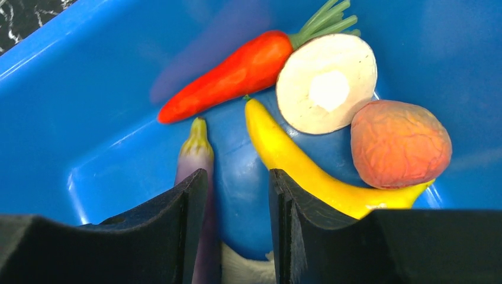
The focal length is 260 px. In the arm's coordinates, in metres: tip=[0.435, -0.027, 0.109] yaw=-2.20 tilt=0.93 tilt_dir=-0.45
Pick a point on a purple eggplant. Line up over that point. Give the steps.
Purple eggplant: at (196, 158)
Spot straight below the gripper: (263, 166)
Gap right in the image ≈ -0.054 m
Gap up in the image ≈ 0.008 m
Image right, in the arm's axes = (cos(yaw), sin(yaw)) = (cos(-2.20), sin(-2.20)) = (-0.589, -0.808)
Image up, in the arm's axes = (-sin(yaw), cos(yaw)) = (0.808, -0.589)
Move = gap right × image right + gap up × image up = -0.054 × (-0.589, -0.808) + 0.008 × (0.808, -0.589) = (0.038, 0.039) m
Goal = tip + move = (0.435, -0.027) + (0.038, 0.039) = (0.473, 0.012) m
Distance to move = √(0.038² + 0.039²) = 0.054 m
Already lined up (within 0.02 m)? 0.054 ≥ 0.02, so no
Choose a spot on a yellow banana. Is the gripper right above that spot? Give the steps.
Yellow banana: at (353, 199)
Spot straight below the gripper: (263, 166)
Gap right in the image ≈ 0.074 m
Gap up in the image ≈ -0.023 m
Image right, in the arm's axes = (cos(yaw), sin(yaw)) = (cos(-2.20), sin(-2.20)) = (-0.589, -0.808)
Image up, in the arm's axes = (-sin(yaw), cos(yaw)) = (0.808, -0.589)
Move = gap right × image right + gap up × image up = 0.074 × (-0.589, -0.808) + (-0.023) × (0.808, -0.589) = (-0.062, -0.046) m
Goal = tip + move = (0.435, -0.027) + (-0.062, -0.046) = (0.373, -0.073) m
Distance to move = √((-0.062)² + (-0.046)²) = 0.077 m
Lined up (within 0.02 m)? 0.077 ≥ 0.02, so no
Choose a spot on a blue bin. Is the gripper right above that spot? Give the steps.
Blue bin: at (93, 73)
Spot straight below the gripper: (263, 166)
Gap right in the image ≈ -0.098 m
Gap up in the image ≈ 0.065 m
Image right, in the arm's axes = (cos(yaw), sin(yaw)) = (cos(-2.20), sin(-2.20)) = (-0.589, -0.808)
Image up, in the arm's axes = (-sin(yaw), cos(yaw)) = (0.808, -0.589)
Move = gap right × image right + gap up × image up = -0.098 × (-0.589, -0.808) + 0.065 × (0.808, -0.589) = (0.110, 0.041) m
Goal = tip + move = (0.435, -0.027) + (0.110, 0.041) = (0.545, 0.014) m
Distance to move = √(0.110² + 0.041²) = 0.117 m
Lined up (within 0.02 m)? 0.117 ≥ 0.02, so no
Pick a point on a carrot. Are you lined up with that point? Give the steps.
Carrot: at (246, 73)
Spot straight below the gripper: (263, 166)
Gap right in the image ≈ -0.007 m
Gap up in the image ≈ 0.076 m
Image right, in the arm's axes = (cos(yaw), sin(yaw)) = (cos(-2.20), sin(-2.20)) = (-0.589, -0.808)
Image up, in the arm's axes = (-sin(yaw), cos(yaw)) = (0.808, -0.589)
Move = gap right × image right + gap up × image up = -0.007 × (-0.589, -0.808) + 0.076 × (0.808, -0.589) = (0.066, -0.039) m
Goal = tip + move = (0.435, -0.027) + (0.066, -0.039) = (0.501, -0.066) m
Distance to move = √(0.066² + (-0.039)²) = 0.077 m
Lined up (within 0.02 m)? 0.077 ≥ 0.02, so no
